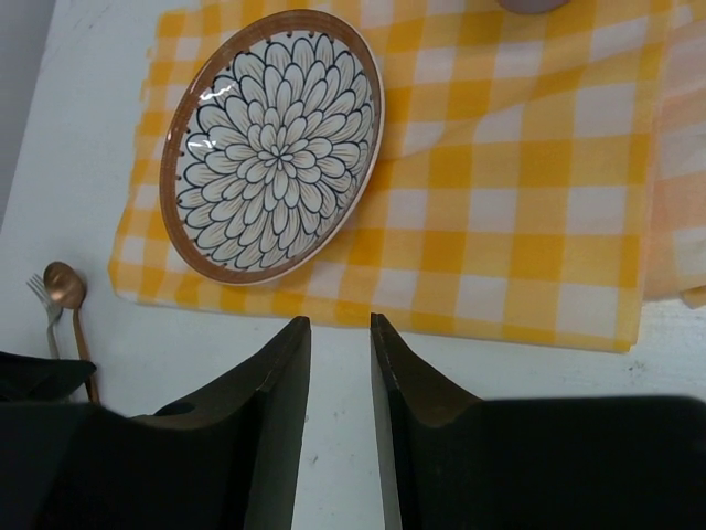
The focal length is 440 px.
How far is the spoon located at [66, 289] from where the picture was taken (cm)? 44.1 centimeters
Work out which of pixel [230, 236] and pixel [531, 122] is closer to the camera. pixel [531, 122]
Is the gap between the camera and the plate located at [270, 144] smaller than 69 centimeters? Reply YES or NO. YES
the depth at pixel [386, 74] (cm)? 30.0 centimeters
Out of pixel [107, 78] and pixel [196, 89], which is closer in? pixel [196, 89]
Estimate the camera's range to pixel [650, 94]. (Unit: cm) 20.7 centimeters
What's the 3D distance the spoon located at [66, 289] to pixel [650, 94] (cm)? 50.6 centimeters
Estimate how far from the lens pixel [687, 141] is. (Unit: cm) 19.8 centimeters
